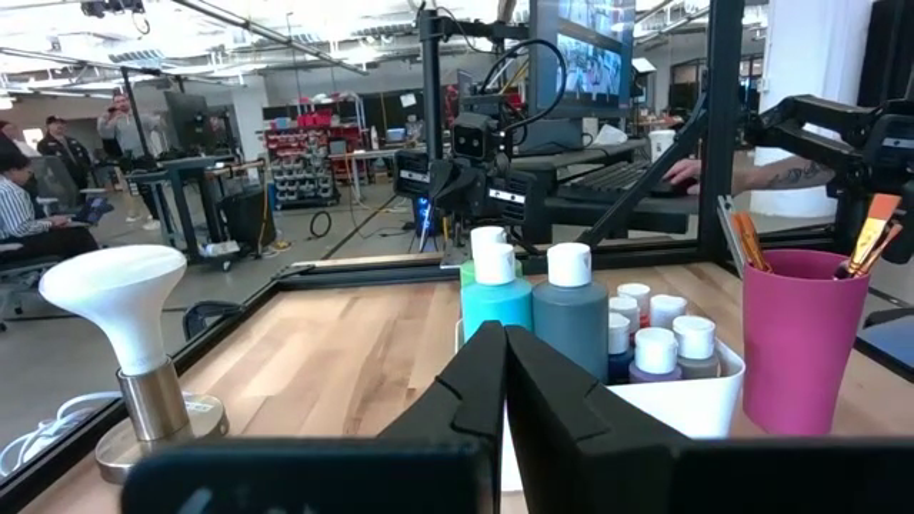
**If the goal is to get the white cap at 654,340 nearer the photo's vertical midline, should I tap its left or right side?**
right

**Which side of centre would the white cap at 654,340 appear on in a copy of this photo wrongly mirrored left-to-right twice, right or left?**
right

